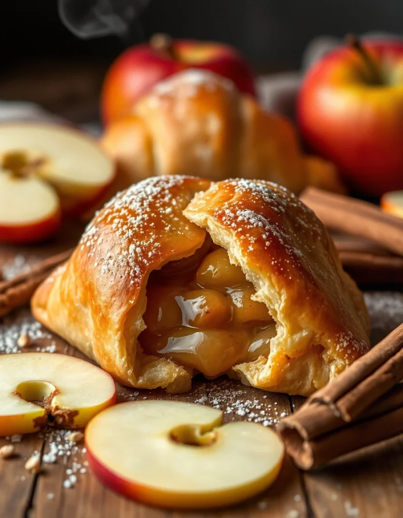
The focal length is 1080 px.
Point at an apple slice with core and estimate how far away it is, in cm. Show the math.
Location: (182, 454)
Opposite edges: (86, 443), (279, 465)
Apparent size = sqrt((279 - 86)^2 + (465 - 443)^2) = 194 px
True size: about 5.5 cm
Distance from the camera = focal length * true size / apparent size = 1080 * 5.5 / 194 = 30.6 cm
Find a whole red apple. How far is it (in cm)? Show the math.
Location: (163, 66)
Opposite edges: (103, 85), (239, 54)
Apparent size = sqrt((239 - 103)^2 + (85 - 54)^2) = 139 px
True size: about 8.0 cm
Distance from the camera = focal length * true size / apparent size = 1080 * 8.0 / 139 = 62.2 cm
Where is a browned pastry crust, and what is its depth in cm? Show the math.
Location: (249, 243)
Opposite edges: (52, 274), (361, 295)
Apparent size = sqrt((361 - 52)^2 + (295 - 274)^2) = 310 px
True size: about 10.1 cm
Distance from the camera = focal length * true size / apparent size = 1080 * 10.1 / 310 = 35.2 cm
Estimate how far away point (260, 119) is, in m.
0.52
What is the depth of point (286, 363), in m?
0.34
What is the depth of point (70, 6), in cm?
60.2
